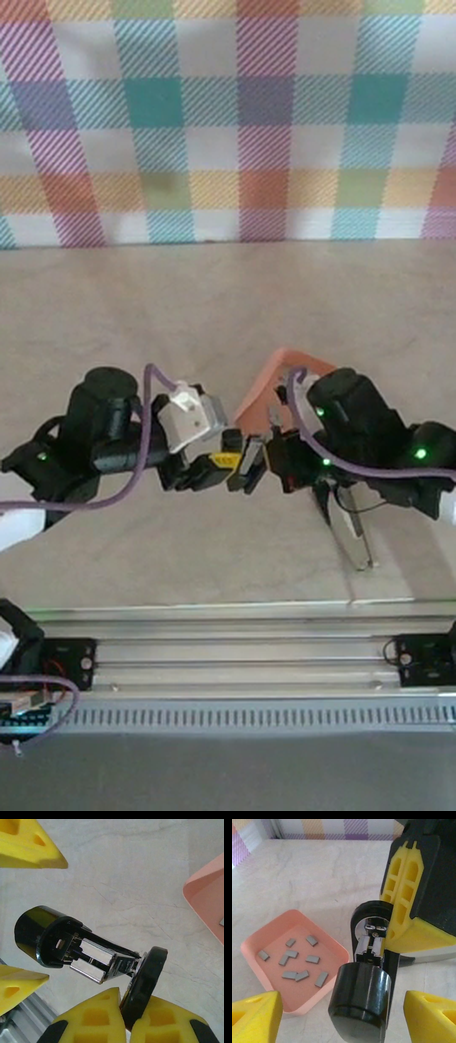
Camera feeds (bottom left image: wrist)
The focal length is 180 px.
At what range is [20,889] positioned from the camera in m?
0.462

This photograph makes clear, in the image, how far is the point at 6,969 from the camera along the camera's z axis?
112mm

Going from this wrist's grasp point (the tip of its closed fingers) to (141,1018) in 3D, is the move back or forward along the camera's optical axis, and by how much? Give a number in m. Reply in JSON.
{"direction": "back", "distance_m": 0.027}

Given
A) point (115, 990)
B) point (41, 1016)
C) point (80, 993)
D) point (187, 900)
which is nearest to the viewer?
point (115, 990)

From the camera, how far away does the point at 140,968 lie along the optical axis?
0.070m

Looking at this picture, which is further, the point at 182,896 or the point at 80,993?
the point at 80,993

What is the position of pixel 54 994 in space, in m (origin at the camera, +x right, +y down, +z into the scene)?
(-0.105, 0.116, 0.339)

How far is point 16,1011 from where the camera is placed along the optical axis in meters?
0.371

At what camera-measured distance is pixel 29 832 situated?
93 millimetres

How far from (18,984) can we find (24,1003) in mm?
321

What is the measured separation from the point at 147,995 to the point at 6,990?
0.235 ft

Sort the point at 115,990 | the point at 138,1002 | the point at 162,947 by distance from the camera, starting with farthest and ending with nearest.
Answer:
the point at 162,947, the point at 115,990, the point at 138,1002

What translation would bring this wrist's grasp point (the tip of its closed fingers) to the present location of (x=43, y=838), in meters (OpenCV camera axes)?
(-0.042, -0.083, 0.003)

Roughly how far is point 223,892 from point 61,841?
370mm

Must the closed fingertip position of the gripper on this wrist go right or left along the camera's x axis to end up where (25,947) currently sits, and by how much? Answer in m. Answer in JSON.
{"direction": "left", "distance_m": 0.046}

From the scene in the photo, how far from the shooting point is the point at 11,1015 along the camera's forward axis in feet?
1.215

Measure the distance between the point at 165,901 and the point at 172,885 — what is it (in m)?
0.029

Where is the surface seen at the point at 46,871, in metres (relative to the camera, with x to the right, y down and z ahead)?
(-0.151, -0.139, 0.435)

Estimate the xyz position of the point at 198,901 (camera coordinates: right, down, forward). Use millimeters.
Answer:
(128, -44, 263)

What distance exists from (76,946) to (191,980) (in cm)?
21.0

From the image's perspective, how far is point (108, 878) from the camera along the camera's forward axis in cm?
34.9

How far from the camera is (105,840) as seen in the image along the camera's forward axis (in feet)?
1.238

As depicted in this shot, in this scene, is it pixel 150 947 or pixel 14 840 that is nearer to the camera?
pixel 14 840

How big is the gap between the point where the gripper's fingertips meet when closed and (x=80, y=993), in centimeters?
24.2

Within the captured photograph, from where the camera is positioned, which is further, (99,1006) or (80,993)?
(80,993)

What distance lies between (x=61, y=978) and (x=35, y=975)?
0.817ft

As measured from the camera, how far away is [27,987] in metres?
0.096
